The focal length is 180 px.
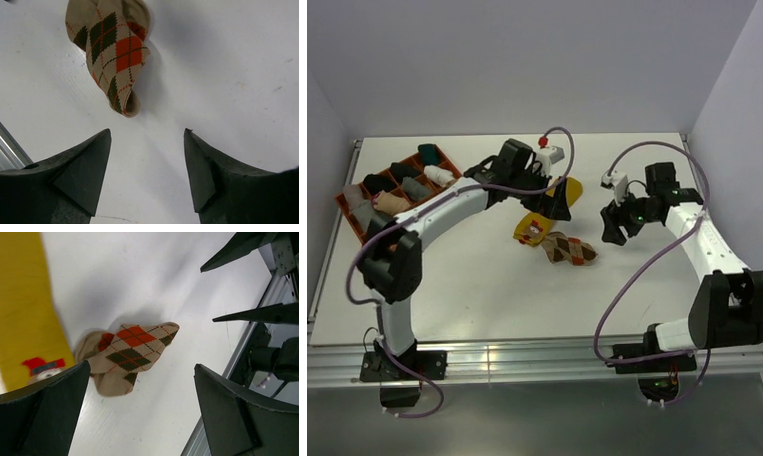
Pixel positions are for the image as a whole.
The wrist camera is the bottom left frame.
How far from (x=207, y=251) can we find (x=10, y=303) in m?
0.367

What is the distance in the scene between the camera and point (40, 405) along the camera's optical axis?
0.083m

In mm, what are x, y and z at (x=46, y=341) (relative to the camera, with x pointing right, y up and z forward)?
(-132, 5, 234)

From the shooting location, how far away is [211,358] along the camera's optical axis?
408 mm

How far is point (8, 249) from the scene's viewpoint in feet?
0.695

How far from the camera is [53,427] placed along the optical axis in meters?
0.094

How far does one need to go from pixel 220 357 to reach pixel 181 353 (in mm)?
119

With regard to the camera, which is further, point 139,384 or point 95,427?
point 139,384

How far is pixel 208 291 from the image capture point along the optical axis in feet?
1.287

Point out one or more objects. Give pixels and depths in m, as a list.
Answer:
- mustard sock [25, 311]: 0.223 m

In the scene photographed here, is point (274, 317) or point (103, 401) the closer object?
point (274, 317)

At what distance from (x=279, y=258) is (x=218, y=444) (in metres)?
0.200

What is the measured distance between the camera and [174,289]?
348mm

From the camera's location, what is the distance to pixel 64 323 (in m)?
0.255

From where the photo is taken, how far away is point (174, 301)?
34.9cm

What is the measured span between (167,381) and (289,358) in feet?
0.808

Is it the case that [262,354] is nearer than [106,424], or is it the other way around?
[106,424]

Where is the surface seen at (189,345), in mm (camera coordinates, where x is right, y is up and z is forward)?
(83, 0, 372)
